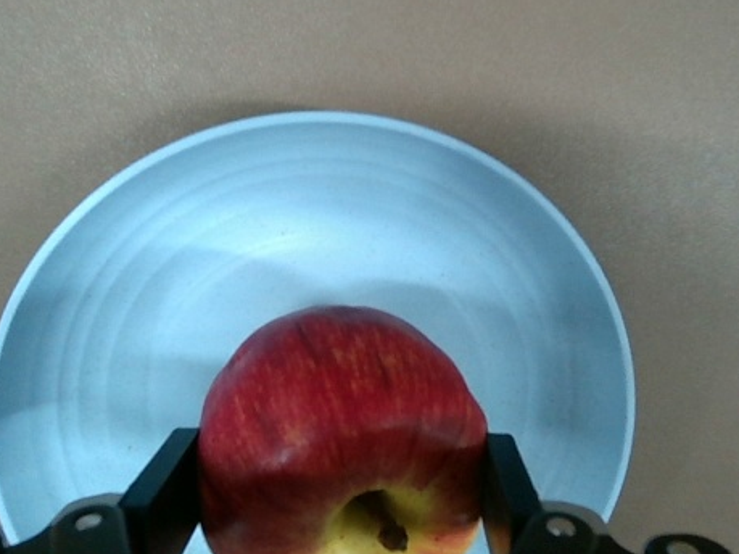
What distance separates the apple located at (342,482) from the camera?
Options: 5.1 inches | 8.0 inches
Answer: 5.1 inches
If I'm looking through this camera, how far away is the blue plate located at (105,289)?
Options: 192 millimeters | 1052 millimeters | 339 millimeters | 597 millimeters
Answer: 192 millimeters
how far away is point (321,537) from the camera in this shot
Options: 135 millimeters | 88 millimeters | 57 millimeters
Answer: 135 millimeters
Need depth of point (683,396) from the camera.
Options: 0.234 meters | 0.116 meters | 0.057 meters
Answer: 0.234 meters
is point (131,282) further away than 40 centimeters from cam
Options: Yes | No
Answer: No
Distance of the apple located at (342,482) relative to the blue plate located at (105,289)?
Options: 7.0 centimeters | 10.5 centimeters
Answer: 10.5 centimeters
